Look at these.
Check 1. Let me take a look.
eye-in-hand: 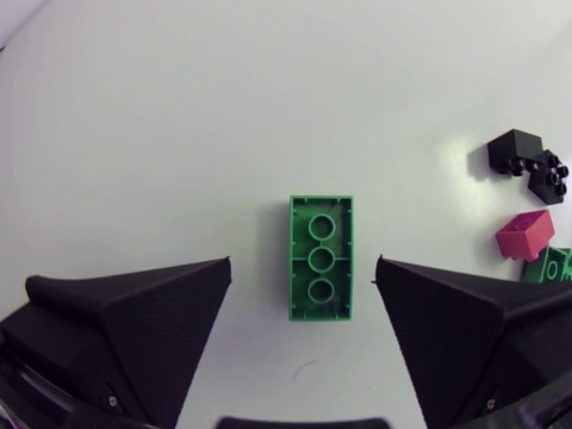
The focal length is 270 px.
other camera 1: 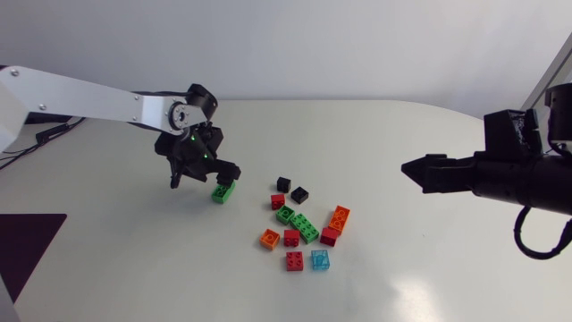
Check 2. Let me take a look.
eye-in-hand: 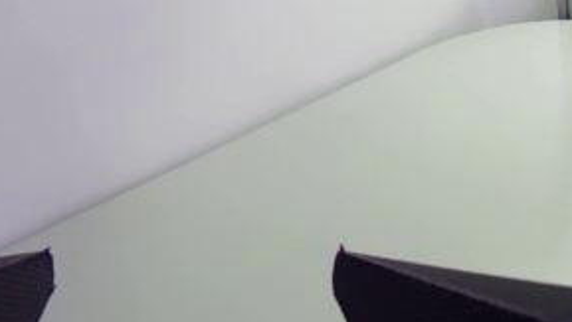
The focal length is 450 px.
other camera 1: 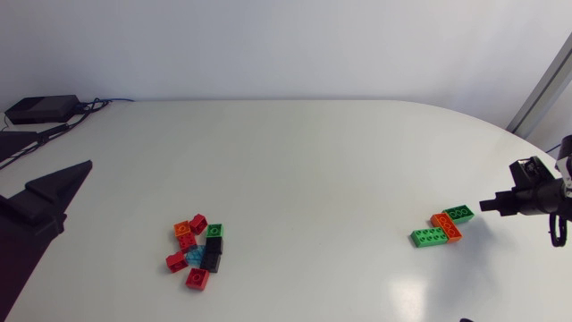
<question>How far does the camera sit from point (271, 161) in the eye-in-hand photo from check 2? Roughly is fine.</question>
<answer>756 millimetres</answer>
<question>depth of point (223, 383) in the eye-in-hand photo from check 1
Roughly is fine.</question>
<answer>151 millimetres</answer>
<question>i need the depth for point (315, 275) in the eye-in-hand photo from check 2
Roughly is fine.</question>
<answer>508 millimetres</answer>
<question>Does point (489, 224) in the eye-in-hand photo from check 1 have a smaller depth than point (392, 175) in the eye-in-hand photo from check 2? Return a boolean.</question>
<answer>true</answer>
